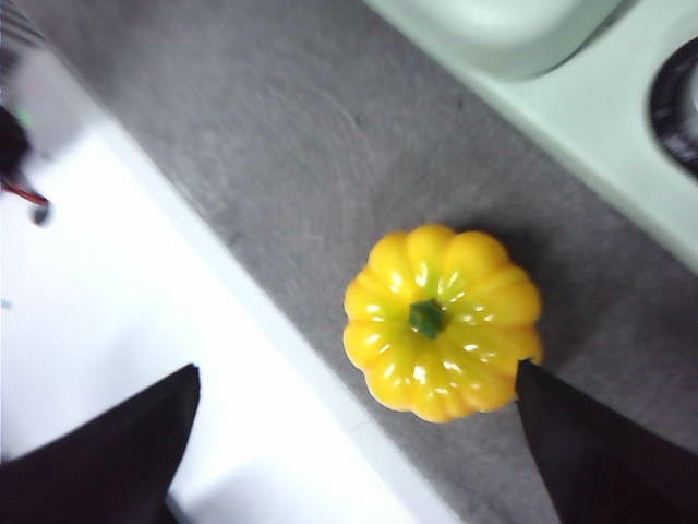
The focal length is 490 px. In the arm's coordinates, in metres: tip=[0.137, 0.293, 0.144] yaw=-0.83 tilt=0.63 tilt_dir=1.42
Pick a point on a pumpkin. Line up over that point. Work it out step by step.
Pumpkin: at (442, 321)
Going straight down, the gripper lands at: (431, 357)
Error right in the picture ≈ 0.004 m
Error up in the picture ≈ 0.013 m
Picture right, in the arm's axes = (cos(yaw), sin(yaw)) = (cos(-0.83), sin(-0.83)) = (0.675, -0.738)
Picture up, in the arm's axes = (-sin(yaw), cos(yaw)) = (0.738, 0.675)
Move = error right * picture right + error up * picture up = 0.004 * (0.675, -0.738) + 0.013 * (0.738, 0.675) = (0.012, 0.006) m
Goal = tip + move = (0.137, 0.293) + (0.012, 0.006) = (0.149, 0.299) m
Length of the move = sqrt(0.012^2 + 0.006^2) = 0.013 m
Lined up before the move (within 0.02 m)? 0.013 < 0.02, so yes
